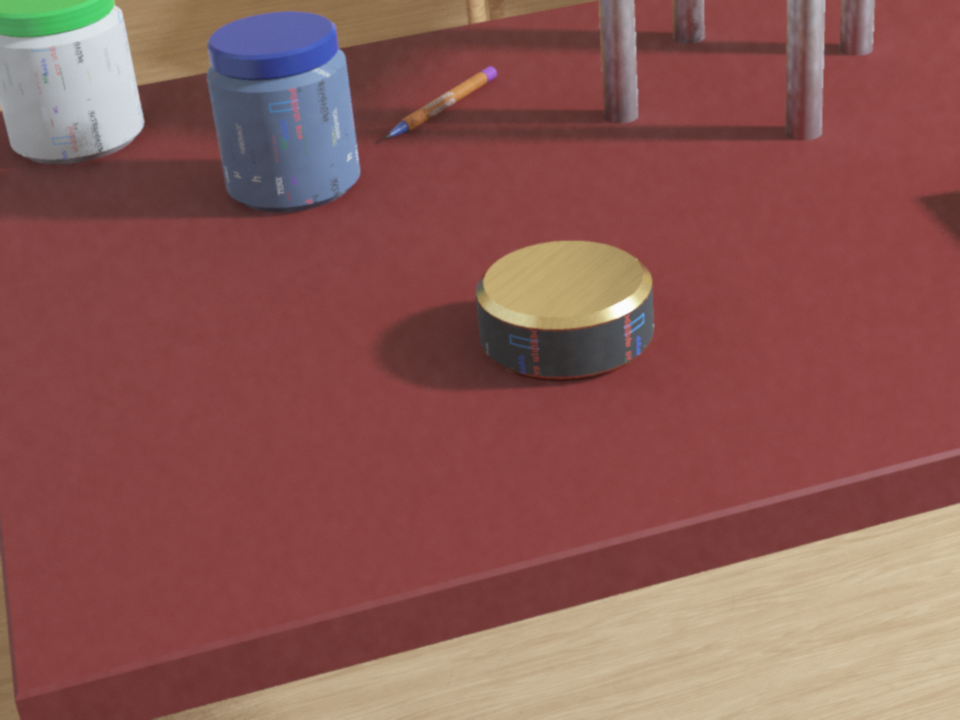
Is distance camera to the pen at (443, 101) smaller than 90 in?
yes
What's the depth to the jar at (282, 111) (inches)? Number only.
36.5
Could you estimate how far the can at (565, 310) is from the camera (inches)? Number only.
30.2
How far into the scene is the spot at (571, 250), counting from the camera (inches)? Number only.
32.2
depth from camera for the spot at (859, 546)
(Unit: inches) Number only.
67.5
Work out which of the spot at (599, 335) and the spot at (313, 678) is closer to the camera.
spot at (599, 335)
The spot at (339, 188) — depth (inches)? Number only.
38.0
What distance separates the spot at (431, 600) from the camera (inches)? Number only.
25.9
